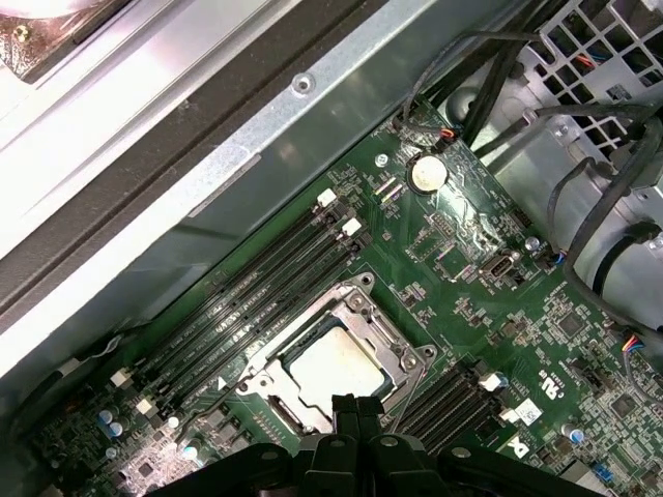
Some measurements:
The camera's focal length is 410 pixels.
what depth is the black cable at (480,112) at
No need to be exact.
25 cm

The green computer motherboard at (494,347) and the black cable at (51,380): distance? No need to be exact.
23 cm

